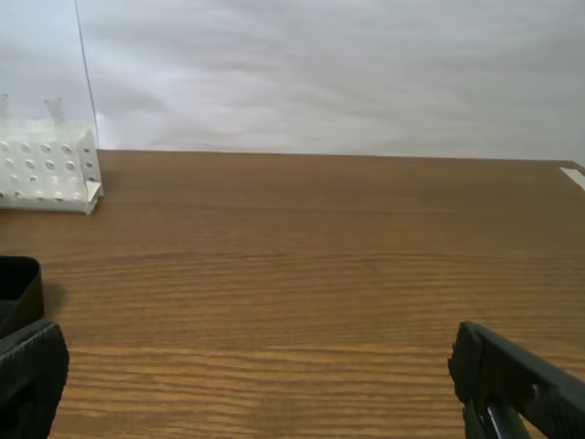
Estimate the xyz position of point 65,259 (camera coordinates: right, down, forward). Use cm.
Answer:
(-22.3, 3.9, 37.2)

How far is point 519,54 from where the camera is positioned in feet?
2.002

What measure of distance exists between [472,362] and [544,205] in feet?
1.856

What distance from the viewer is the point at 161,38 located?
0.527m

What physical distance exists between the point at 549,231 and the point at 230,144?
443 millimetres

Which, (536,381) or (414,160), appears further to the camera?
(414,160)

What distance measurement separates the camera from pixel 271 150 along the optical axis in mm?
637

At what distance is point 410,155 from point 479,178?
0.112 m

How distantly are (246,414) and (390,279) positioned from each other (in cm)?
19.8

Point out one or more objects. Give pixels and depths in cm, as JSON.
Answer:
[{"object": "white backdrop", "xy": [358, 73], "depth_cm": 59.0}]

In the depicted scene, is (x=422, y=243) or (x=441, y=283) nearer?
(x=441, y=283)

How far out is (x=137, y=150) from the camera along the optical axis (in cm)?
60.1

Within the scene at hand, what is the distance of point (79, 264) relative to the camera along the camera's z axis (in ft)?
1.211

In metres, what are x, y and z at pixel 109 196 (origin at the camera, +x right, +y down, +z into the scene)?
(-0.229, -0.028, 0.480)

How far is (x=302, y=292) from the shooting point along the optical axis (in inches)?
14.51

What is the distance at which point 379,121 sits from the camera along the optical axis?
63.5 cm

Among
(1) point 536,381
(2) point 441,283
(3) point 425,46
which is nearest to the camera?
(1) point 536,381

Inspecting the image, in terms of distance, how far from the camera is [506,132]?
2.217 feet
